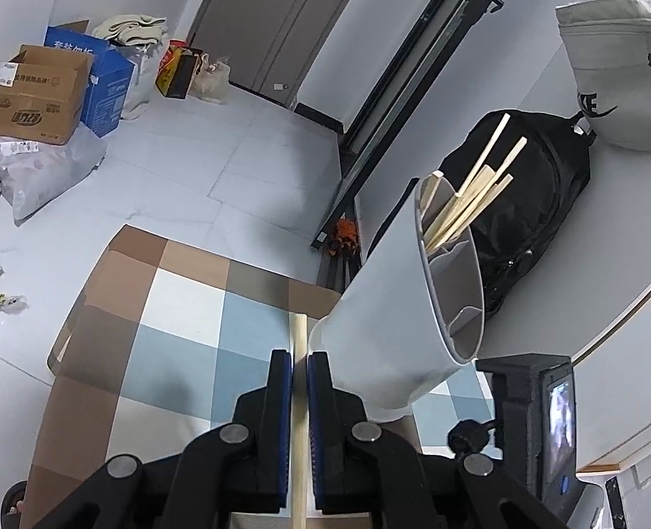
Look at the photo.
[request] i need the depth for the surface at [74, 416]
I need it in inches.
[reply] about 6.4 in
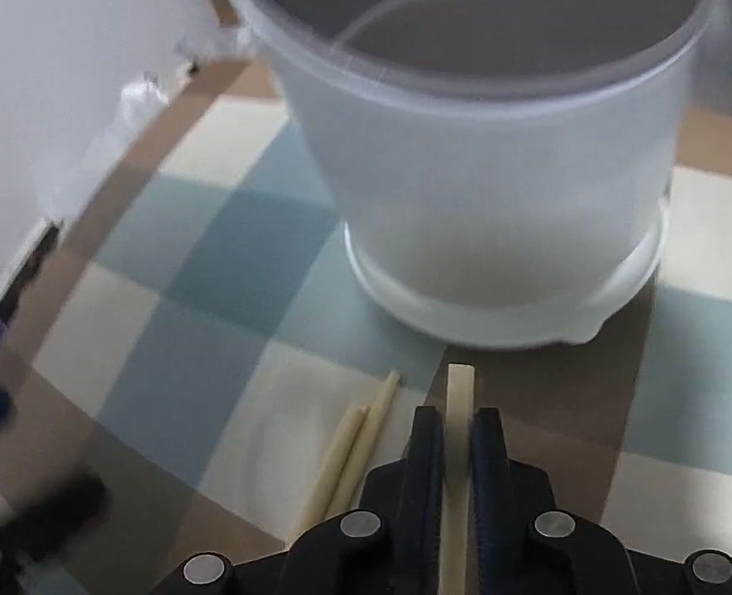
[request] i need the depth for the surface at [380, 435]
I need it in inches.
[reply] about 6.3 in
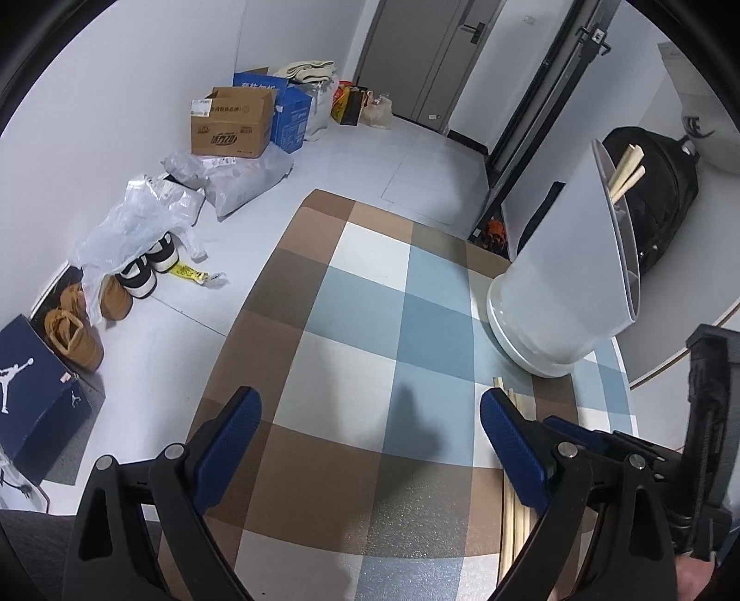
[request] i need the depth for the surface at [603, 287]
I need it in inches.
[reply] about 5.2 in
